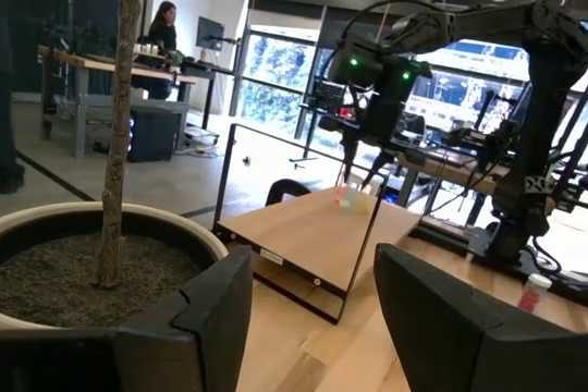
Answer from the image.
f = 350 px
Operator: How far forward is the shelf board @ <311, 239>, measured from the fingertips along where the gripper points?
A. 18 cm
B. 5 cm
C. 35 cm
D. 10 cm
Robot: C
